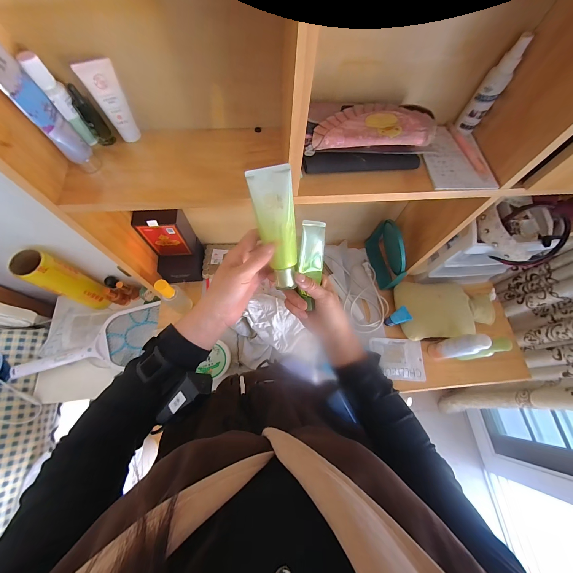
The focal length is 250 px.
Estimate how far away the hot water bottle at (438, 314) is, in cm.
66.7
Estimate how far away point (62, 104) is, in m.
0.32
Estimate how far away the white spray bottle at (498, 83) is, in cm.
37.6
